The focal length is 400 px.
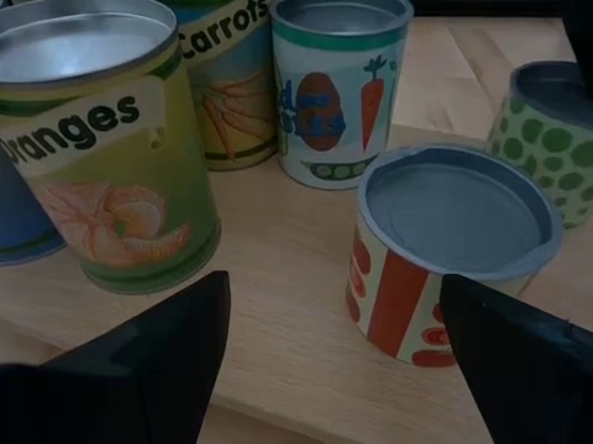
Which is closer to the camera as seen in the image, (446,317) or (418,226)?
(446,317)

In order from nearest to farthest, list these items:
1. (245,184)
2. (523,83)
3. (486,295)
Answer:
(486,295)
(523,83)
(245,184)

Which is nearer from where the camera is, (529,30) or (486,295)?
(486,295)

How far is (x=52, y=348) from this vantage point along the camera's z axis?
0.671 ft

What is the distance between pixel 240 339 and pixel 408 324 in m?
0.067

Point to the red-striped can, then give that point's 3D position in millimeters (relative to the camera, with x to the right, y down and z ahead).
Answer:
(454, 264), at (47, 13, 118)

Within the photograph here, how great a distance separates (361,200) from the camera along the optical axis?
0.131 m

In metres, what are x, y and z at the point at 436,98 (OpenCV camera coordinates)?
(0.132, -0.117, 0.374)

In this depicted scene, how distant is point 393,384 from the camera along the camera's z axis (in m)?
0.147

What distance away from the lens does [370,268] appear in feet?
0.431

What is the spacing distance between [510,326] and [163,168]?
0.115m

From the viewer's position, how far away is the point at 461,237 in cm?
12.6

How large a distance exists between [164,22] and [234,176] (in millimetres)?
105

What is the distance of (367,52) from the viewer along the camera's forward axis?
0.173m

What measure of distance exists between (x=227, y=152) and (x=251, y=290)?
0.284 ft

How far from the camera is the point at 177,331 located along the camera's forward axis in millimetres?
72

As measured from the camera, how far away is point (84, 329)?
16.5cm

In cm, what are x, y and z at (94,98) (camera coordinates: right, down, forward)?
(-5.6, -3.4, 11.2)
